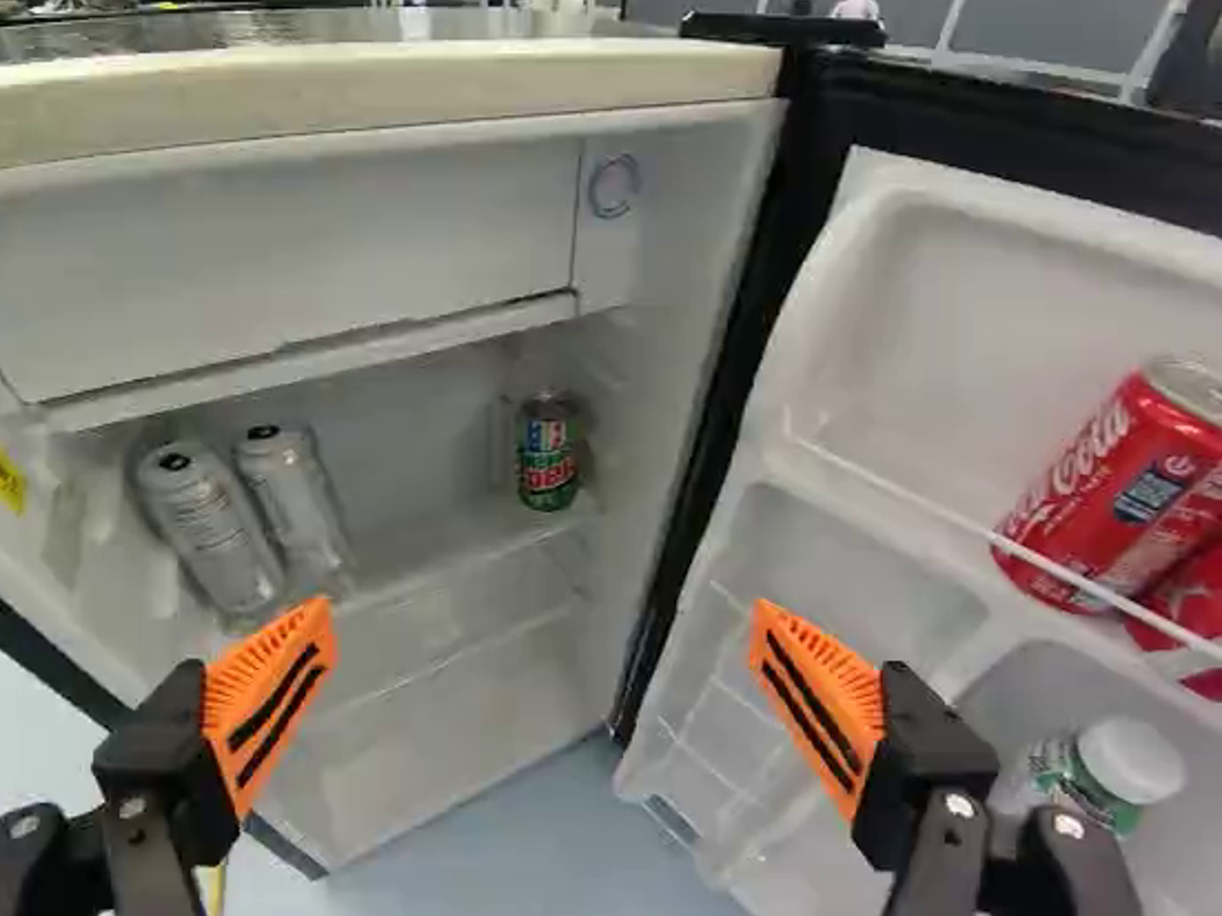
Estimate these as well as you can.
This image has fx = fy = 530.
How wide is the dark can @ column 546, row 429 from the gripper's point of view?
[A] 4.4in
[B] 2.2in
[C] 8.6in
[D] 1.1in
[B]
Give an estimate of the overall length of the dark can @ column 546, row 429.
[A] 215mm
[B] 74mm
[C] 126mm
[C]
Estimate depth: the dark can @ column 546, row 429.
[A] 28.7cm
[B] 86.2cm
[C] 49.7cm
[C]
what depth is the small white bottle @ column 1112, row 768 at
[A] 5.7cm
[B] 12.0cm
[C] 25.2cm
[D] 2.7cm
[C]
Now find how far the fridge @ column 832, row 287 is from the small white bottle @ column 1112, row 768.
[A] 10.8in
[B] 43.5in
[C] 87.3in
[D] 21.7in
[A]
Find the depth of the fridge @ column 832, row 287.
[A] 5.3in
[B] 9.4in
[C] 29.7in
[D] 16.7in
[B]
